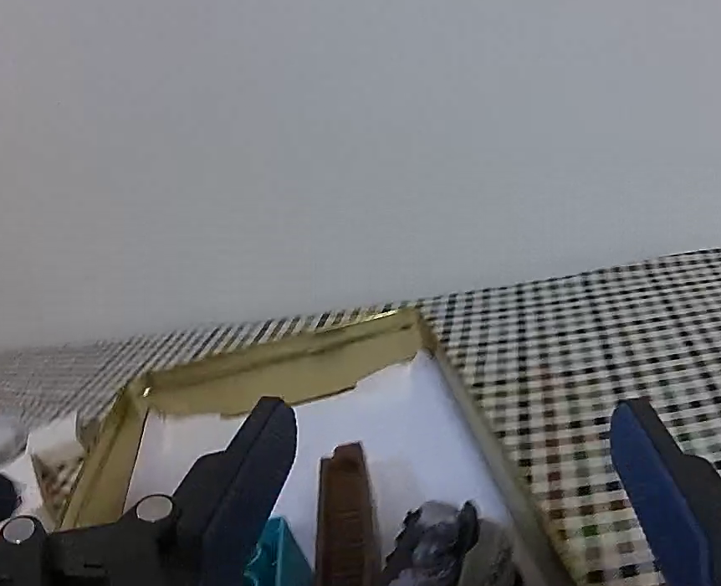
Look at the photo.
Operator: Give the depth of the spot at (x=654, y=167) relative to the camera. Use metres. No need to be exact.
Robot: 0.36m
Operator: camera to the spot at (x=7, y=319) distance pls
Use metres. No need to be exact.
Robot: 0.57m
Operator: Is it the spot at (x=26, y=417) or the spot at (x=132, y=429) that's farther from the camera?
Robot: the spot at (x=26, y=417)
